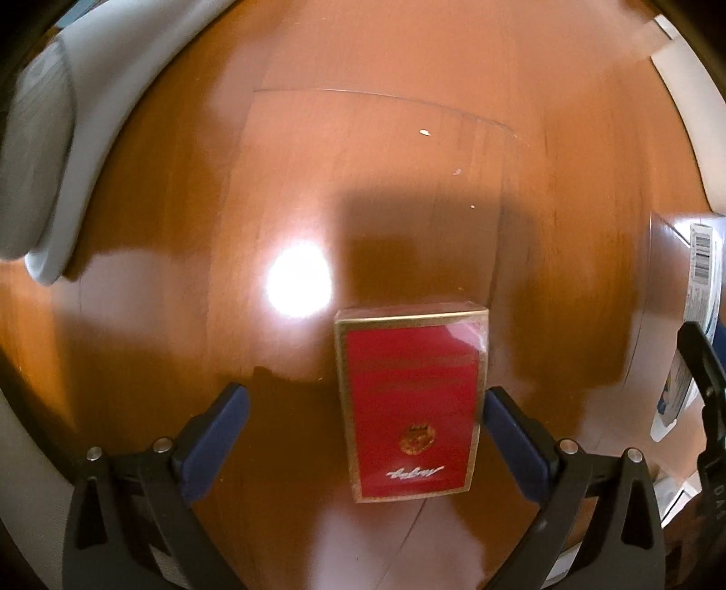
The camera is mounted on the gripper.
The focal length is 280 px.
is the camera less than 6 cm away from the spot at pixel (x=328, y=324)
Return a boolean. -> false
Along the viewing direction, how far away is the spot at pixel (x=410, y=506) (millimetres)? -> Measured from the camera, the spot at pixel (x=410, y=506) is 134 mm away.
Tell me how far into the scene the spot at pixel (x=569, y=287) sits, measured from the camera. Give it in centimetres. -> The spot at pixel (x=569, y=287) sits 11.3 cm from the camera.
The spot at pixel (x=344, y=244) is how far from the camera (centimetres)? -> The range from the camera to the spot at pixel (x=344, y=244) is 11.2 cm.
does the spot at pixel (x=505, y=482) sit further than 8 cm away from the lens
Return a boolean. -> true
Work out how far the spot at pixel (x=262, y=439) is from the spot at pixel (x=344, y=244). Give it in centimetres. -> Taking depth into account, the spot at pixel (x=262, y=439) and the spot at pixel (x=344, y=244) are 10.4 cm apart.
